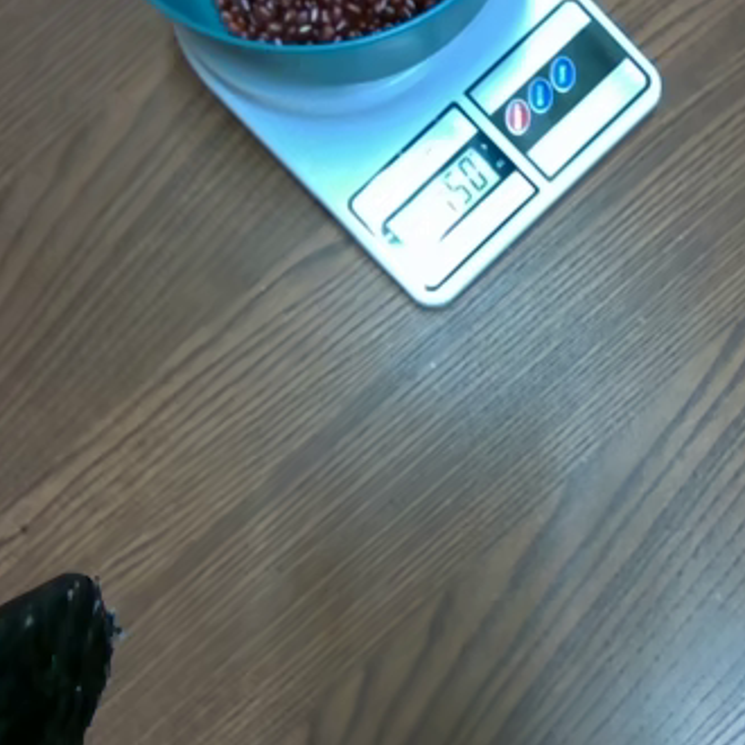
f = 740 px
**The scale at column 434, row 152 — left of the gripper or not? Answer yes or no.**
yes

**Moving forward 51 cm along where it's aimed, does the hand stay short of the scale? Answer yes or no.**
no

